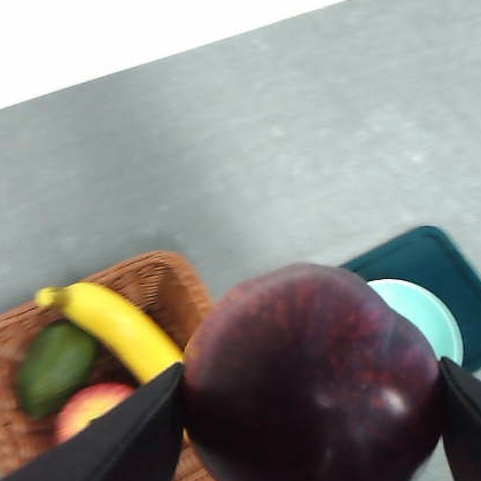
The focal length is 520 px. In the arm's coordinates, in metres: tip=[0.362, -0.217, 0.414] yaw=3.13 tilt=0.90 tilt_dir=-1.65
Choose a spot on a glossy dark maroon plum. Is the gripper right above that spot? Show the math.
Glossy dark maroon plum: at (311, 393)
Going straight down, the gripper lands at: (318, 375)
Offset right in the image ≈ -0.003 m
Offset up in the image ≈ -0.010 m
Image right, in the arm's axes = (cos(yaw), sin(yaw)) = (cos(3.13), sin(3.13)) = (-1.000, 0.012)
Image up, in the arm's axes = (-sin(yaw), cos(yaw)) = (-0.012, -1.000)
Move = offset right * image right + offset up * image up = -0.003 * (-1.000, 0.012) + (-0.010) * (-0.012, -1.000) = (0.003, 0.010) m
New position = tip + move = (0.362, -0.217) + (0.003, 0.010) = (0.365, -0.207) m
Distance to move = sqrt(0.003^2 + 0.010^2) = 0.010 m
Lined up (within 0.02 m)? 0.010 < 0.02, so yes
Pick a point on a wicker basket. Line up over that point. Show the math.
Wicker basket: at (162, 277)
Going straight down, the gripper lands at: (318, 375)
Offset right in the image ≈ -0.117 m
Offset up in the image ≈ 0.194 m
Image right, in the arm's axes = (cos(yaw), sin(yaw)) = (cos(3.13), sin(3.13)) = (-1.000, 0.012)
Image up, in the arm's axes = (-sin(yaw), cos(yaw)) = (-0.012, -1.000)
Move = offset right * image right + offset up * image up = -0.117 * (-1.000, 0.012) + 0.194 * (-0.012, -1.000) = (0.115, -0.195) m
New position = tip + move = (0.362, -0.217) + (0.115, -0.195) = (0.477, -0.412) m
Distance to move = sqrt(0.115^2 + (-0.195)^2) = 0.226 m
Lined up before the move (within 0.02 m)? 0.226 >= 0.02, so no
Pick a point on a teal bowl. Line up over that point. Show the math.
Teal bowl: at (426, 319)
Going straight down, the gripper lands at: (318, 375)
Offset right in the image ≈ 0.137 m
Offset up in the image ≈ 0.167 m
Image right, in the arm's axes = (cos(yaw), sin(yaw)) = (cos(3.13), sin(3.13)) = (-1.000, 0.012)
Image up, in the arm's axes = (-sin(yaw), cos(yaw)) = (-0.012, -1.000)
Move = offset right * image right + offset up * image up = 0.137 * (-1.000, 0.012) + 0.167 * (-0.012, -1.000) = (-0.139, -0.165) m
New position = tip + move = (0.362, -0.217) + (-0.139, -0.165) = (0.223, -0.382) m
Distance to move = sqrt((-0.139)^2 + (-0.165)^2) = 0.216 m
Lined up before the move (within 0.02 m)? 0.216 >= 0.02, so no
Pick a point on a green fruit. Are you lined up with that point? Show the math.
Green fruit: at (54, 365)
Going straight down, the gripper lands at: (318, 375)
Offset right in the image ≈ -0.189 m
Offset up in the image ≈ 0.103 m
Image right, in the arm's axes = (cos(yaw), sin(yaw)) = (cos(3.13), sin(3.13)) = (-1.000, 0.012)
Image up, in the arm's axes = (-sin(yaw), cos(yaw)) = (-0.012, -1.000)
Move = offset right * image right + offset up * image up = -0.189 * (-1.000, 0.012) + 0.103 * (-0.012, -1.000) = (0.188, -0.105) m
New position = tip + move = (0.362, -0.217) + (0.188, -0.105) = (0.550, -0.322) m
Distance to move = sqrt(0.188^2 + (-0.105)^2) = 0.215 m
Lined up (within 0.02 m)? 0.215 >= 0.02, so no
